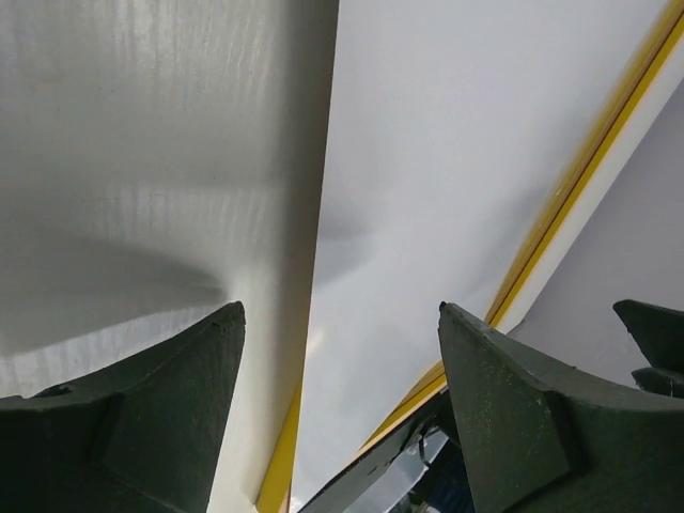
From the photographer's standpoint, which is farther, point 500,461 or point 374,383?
point 374,383

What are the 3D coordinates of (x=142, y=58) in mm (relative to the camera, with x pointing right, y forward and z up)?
(-44, 91, 45)

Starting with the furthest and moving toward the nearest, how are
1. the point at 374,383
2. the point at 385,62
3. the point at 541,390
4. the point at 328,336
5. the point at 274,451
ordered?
the point at 374,383 → the point at 274,451 → the point at 328,336 → the point at 385,62 → the point at 541,390

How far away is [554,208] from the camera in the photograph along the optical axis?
1.408 feet

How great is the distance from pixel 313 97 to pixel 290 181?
2.8 cm

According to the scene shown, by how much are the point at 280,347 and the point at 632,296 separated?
735 millimetres

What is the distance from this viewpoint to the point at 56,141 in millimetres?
88

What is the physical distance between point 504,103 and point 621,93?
21.6cm

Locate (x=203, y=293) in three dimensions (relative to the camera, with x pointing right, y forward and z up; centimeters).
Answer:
(-4.7, 14.3, -1.1)

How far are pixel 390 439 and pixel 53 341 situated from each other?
1.462ft

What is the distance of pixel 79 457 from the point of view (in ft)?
0.198

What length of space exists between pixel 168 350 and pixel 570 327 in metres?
0.846

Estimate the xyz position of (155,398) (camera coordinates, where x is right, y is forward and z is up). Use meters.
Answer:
(-0.037, 0.083, -0.027)

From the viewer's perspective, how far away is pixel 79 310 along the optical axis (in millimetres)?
113

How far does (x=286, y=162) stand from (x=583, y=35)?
0.708 ft

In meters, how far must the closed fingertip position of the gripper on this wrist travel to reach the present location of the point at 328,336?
0.078

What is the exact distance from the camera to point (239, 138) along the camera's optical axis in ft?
0.395

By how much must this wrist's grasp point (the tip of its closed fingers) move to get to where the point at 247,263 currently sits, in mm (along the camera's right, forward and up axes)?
(-32, 2, 17)

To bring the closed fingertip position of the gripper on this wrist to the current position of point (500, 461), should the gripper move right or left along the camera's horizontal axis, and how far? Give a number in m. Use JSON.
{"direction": "right", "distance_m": 0.037}

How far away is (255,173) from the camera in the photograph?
0.433 ft

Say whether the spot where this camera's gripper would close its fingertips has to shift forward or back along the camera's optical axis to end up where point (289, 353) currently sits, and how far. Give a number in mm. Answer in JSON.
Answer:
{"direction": "forward", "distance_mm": 58}

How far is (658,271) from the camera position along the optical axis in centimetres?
67.9

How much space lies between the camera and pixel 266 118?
0.123 meters

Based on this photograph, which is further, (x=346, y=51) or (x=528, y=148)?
(x=528, y=148)

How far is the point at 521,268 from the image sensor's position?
0.473 m

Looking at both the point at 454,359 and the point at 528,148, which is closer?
the point at 454,359

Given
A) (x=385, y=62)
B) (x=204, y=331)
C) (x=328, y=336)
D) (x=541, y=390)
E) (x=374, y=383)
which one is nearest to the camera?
(x=541, y=390)
